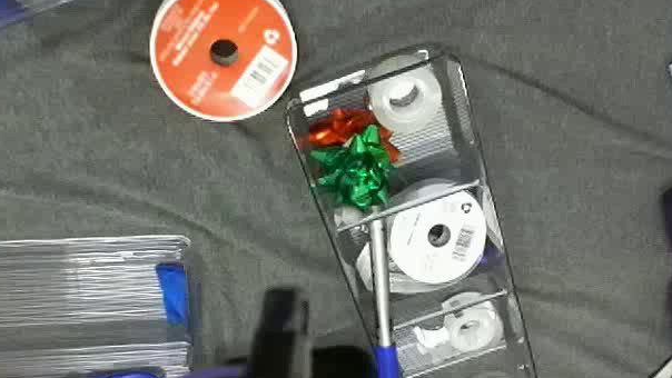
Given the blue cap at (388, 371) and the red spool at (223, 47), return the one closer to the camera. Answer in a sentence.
Checking the blue cap at (388, 371) against the red spool at (223, 47), the one with less depth is the red spool.
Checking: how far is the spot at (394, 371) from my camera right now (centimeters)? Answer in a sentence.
The spot at (394, 371) has a depth from the camera of 70.5 cm.
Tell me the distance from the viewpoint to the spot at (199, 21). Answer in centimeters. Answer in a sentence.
Along the camera's viewing axis, the spot at (199, 21) is 56.2 cm out.
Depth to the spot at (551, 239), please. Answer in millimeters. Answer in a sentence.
From the viewpoint of this photo, the spot at (551, 239) is 711 mm away.
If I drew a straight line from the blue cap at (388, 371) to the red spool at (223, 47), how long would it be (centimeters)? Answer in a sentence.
The direct distance between the blue cap at (388, 371) and the red spool at (223, 47) works out to 31.3 cm.
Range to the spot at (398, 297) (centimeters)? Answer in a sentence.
In camera coordinates, the spot at (398, 297) has a depth of 71.7 cm.
